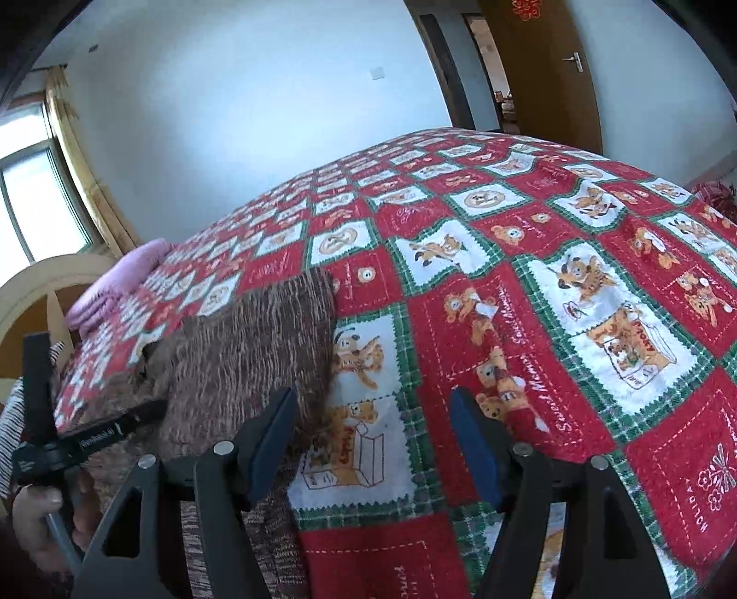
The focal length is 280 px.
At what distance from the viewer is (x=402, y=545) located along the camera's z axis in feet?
0.29

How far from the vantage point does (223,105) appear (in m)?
1.33

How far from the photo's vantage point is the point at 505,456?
69 millimetres

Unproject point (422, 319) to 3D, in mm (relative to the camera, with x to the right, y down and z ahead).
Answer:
(34, 1, 186)

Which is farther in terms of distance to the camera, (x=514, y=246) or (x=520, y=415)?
(x=514, y=246)

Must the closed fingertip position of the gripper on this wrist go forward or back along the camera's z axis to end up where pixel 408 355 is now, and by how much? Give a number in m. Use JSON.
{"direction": "forward", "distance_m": 0.038}

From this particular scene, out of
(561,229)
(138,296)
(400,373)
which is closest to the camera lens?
(400,373)

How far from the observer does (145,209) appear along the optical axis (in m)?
1.49

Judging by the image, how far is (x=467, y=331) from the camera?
0.16 metres

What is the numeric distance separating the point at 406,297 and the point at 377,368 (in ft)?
0.22

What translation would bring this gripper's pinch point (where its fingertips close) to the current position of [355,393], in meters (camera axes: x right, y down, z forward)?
(-0.010, 0.007, 0.028)

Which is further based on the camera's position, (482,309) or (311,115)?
(311,115)

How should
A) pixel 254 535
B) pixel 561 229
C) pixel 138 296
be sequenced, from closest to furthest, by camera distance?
pixel 254 535 → pixel 561 229 → pixel 138 296

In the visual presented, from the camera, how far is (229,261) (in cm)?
47.2

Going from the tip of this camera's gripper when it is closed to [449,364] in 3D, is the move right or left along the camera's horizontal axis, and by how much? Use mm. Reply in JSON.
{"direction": "right", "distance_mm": 42}

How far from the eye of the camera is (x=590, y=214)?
0.20 metres

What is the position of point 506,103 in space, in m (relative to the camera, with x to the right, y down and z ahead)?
(1.891, -2.966, 2.758)

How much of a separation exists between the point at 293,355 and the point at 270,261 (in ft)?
0.67

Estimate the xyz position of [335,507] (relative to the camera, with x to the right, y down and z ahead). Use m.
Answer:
(-0.017, 0.088, 0.110)

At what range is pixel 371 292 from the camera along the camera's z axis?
23.0 centimetres

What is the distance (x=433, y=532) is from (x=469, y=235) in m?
0.23

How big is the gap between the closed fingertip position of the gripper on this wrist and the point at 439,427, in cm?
3.6

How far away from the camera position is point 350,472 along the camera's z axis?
4.79 inches

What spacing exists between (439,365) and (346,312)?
0.09m

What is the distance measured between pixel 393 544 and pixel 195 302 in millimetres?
441

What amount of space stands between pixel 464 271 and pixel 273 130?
194.8cm
